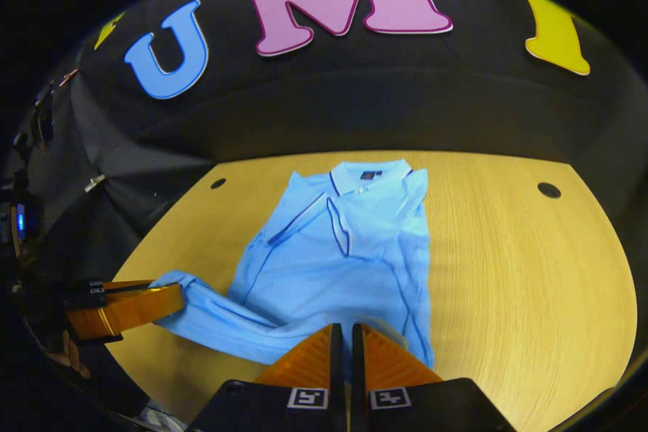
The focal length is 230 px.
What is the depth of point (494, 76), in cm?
28.5
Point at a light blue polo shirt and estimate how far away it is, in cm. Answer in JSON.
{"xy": [334, 262], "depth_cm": 30.7}
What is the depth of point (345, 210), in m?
0.363
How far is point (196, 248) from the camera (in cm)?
39.5
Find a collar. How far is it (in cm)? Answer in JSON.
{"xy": [396, 168], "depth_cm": 43.4}
